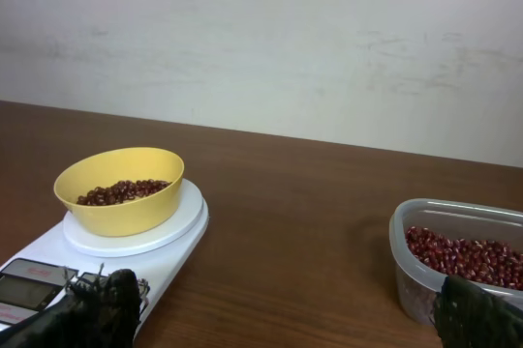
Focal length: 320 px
[INFO] L/R offset from the fingertips to the pale yellow bowl at column 134, row 163 (inches; count left as positive): +7.4
[INFO] the scale at column 24, row 288 side-to-side offset from the fingertips (inches; count left as positive): +9.2
[INFO] the scale at column 24, row 288 forward offset from the fingertips along the tool axis (inches): 5.2
[INFO] jaw tips to the pale yellow bowl at column 134, row 163 forward along the tool axis (inches): 10.6
